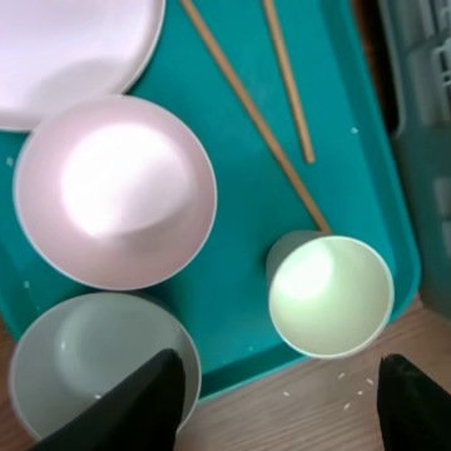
is the white cup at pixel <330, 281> left of my fingertips? no
Which way, up or down in the image, would the pink bowl at pixel <115, 196> have to slide to end up at the white cup? down
which way should the gripper go, right or left, to give the pink bowl at pixel <115, 196> more room? right
Going by the photo, to move the teal tray at pixel <213, 296> to where the pink bowl at pixel <115, 196> is, would you go right or left? left
Advancing 100 millimeters: do the gripper fingertips pass the pink bowl at pixel <115, 196>? no
